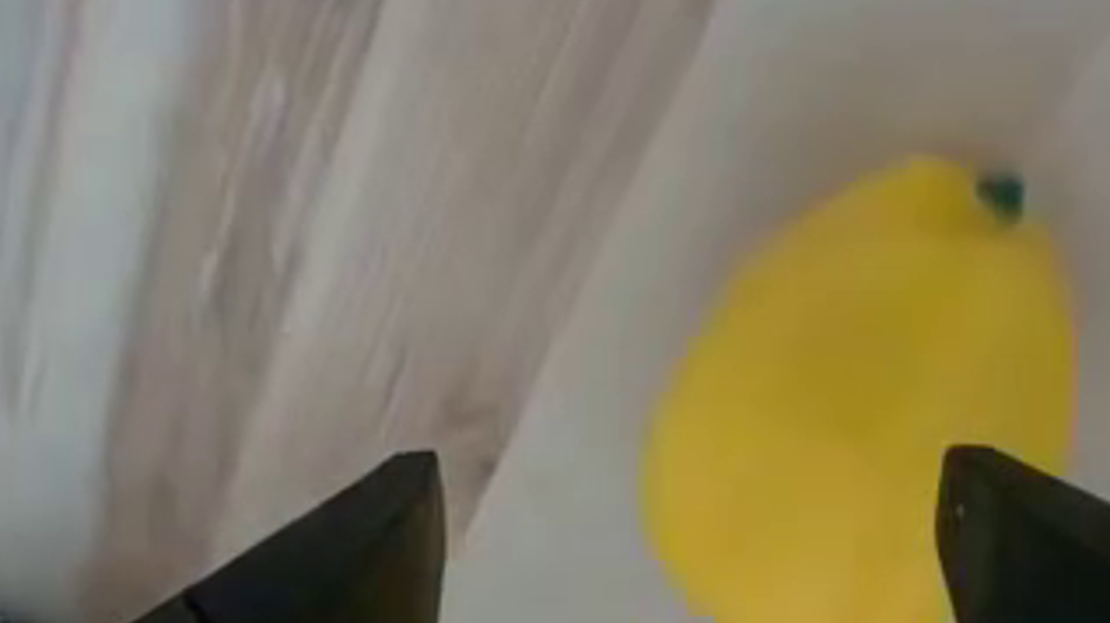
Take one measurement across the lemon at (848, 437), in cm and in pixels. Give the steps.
True size ≈ 7.2 cm
Edges: (711, 622), (1021, 206)
Size in pixels = sqrt((1021 - 711)^2 + (622 - 206)^2) = 519 px
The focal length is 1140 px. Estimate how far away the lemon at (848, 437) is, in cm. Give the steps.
Depth = focal length * true size / size in pixels = 1140 * 7.2 / 519 = 15.8 cm
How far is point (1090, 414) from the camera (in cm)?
15.7
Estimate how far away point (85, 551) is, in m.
0.239
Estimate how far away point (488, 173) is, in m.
0.172
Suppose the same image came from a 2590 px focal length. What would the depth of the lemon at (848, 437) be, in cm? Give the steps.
Depth = focal length * true size / size in pixels = 2590 * 7.2 / 519 = 35.9 cm
